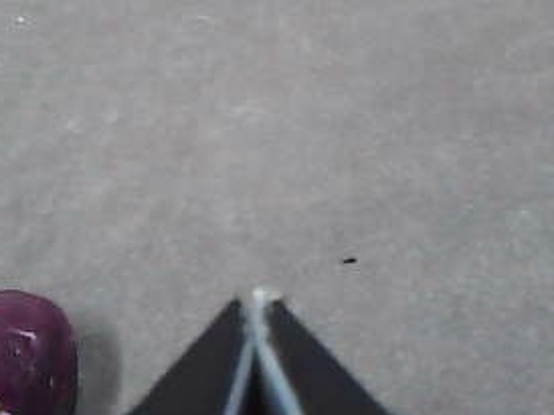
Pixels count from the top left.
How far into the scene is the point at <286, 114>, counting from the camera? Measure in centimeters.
39.3 cm
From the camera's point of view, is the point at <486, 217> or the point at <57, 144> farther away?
the point at <57, 144>
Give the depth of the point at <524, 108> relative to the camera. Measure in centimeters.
38.4 cm
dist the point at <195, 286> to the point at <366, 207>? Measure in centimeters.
7.3 cm
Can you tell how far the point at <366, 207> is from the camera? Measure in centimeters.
33.9 cm
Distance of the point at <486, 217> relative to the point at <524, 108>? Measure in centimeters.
7.6 cm
